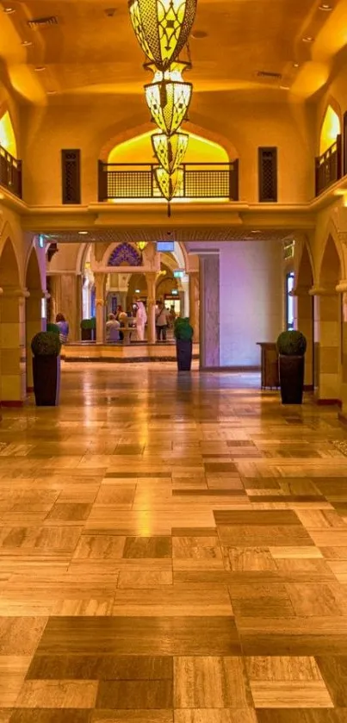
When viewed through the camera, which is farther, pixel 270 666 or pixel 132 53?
pixel 132 53

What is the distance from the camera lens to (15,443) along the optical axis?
9.20m

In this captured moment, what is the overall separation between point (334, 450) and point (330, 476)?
1.42m

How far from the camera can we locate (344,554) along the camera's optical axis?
4.81 metres

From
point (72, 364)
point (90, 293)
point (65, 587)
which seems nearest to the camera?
point (65, 587)

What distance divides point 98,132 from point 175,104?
5523 mm

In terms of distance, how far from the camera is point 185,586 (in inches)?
169

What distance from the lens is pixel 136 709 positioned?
2918 millimetres

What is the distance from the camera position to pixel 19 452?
854 centimetres

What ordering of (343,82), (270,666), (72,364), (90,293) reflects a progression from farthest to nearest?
(90,293), (72,364), (343,82), (270,666)

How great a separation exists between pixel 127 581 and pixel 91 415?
7525 mm

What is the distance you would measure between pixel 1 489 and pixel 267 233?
9.17m

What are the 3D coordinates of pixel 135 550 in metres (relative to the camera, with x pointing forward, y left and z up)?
(4.95, 0.22, -1.10)

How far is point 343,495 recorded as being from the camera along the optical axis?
6.32 metres

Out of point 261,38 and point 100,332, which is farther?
point 100,332

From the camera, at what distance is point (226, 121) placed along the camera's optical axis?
13266 mm

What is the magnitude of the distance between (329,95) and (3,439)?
6730 mm

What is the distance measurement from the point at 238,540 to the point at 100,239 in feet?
37.3

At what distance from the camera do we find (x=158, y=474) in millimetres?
7332

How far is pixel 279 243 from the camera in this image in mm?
20922

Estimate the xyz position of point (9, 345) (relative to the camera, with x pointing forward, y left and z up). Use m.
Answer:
(13.23, 2.57, 0.24)

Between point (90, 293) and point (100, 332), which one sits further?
point (90, 293)

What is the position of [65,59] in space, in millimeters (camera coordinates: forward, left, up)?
(10891, 1394, 3885)
